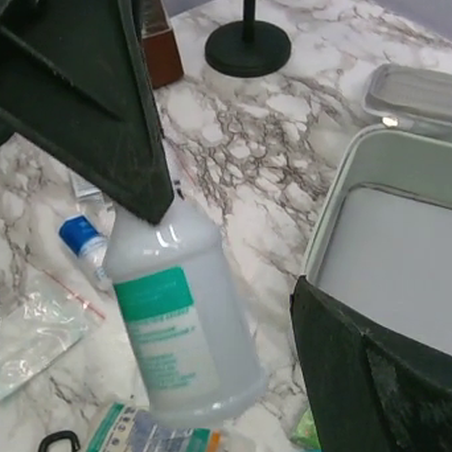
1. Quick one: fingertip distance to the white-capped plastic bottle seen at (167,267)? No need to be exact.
About 3 cm from the white-capped plastic bottle seen at (167,267).
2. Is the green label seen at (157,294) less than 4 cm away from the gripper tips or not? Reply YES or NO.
YES
